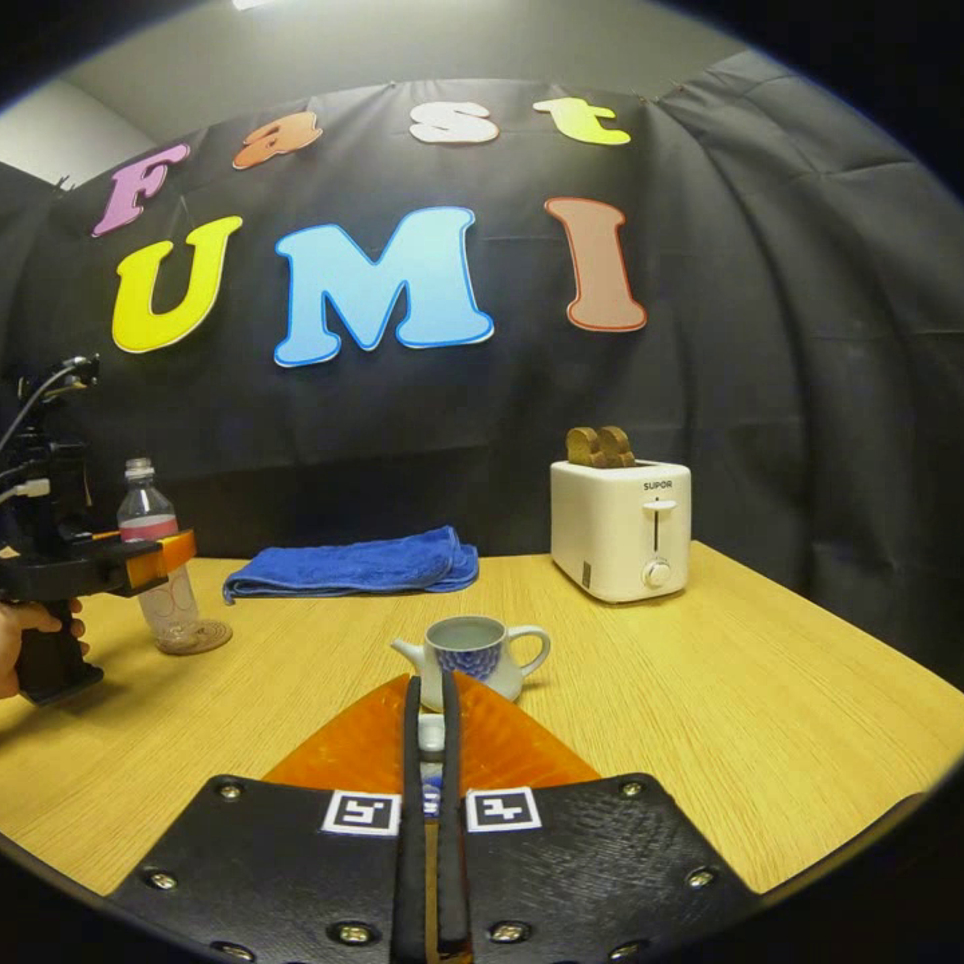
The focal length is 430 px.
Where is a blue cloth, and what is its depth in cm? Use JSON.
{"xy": [421, 564], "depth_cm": 55.5}
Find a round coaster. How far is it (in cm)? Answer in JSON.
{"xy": [213, 633], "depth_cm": 40.7}
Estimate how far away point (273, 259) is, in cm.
63.8
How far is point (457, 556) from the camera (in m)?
0.585
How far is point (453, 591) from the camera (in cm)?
53.4
